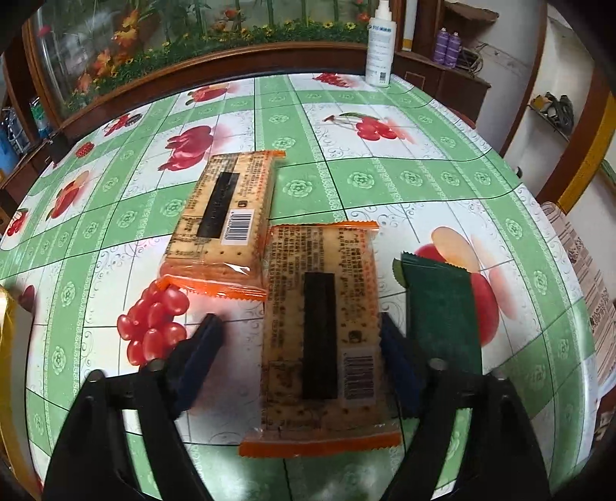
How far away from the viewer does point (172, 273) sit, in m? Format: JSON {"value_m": 0.124}
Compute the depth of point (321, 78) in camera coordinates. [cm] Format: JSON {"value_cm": 33.7}
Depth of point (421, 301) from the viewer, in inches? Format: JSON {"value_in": 4.6}
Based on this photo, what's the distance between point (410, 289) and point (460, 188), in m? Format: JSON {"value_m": 0.133}
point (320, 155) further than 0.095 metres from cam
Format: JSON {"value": true}
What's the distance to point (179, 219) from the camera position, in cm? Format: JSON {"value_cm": 13.5}
